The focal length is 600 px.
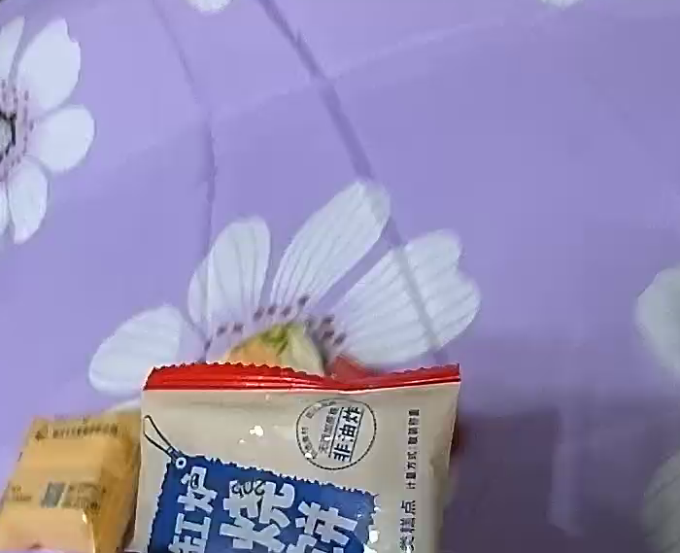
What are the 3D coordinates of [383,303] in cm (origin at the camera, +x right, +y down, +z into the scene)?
(2.1, 1.3, 29.3)

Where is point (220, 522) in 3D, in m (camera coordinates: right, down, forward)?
(-0.024, 0.050, 0.114)

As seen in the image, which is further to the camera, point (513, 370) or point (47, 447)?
point (47, 447)

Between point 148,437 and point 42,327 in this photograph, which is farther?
point 42,327

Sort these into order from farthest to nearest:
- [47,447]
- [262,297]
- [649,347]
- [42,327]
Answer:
1. [42,327]
2. [262,297]
3. [47,447]
4. [649,347]

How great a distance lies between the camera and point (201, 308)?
0.341 metres

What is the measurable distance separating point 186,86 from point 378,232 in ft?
0.875

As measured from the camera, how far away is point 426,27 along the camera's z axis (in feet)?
1.500

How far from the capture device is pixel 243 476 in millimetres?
117

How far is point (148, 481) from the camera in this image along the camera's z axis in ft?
0.405

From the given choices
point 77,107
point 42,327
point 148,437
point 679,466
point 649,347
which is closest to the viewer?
point 148,437

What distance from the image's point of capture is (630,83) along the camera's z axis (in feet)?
1.146

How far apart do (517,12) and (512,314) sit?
0.301 meters

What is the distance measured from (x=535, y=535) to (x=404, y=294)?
0.136 m

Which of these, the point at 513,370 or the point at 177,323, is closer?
the point at 513,370

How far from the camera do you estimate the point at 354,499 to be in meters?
0.109

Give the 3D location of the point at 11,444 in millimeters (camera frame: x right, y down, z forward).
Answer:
(-202, 96, 319)

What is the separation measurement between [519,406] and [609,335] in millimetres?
51

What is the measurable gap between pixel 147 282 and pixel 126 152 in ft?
0.607

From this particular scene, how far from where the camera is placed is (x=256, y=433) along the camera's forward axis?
121 mm

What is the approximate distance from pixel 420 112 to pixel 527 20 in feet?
0.451

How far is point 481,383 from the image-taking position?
0.240 meters

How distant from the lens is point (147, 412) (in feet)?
0.433
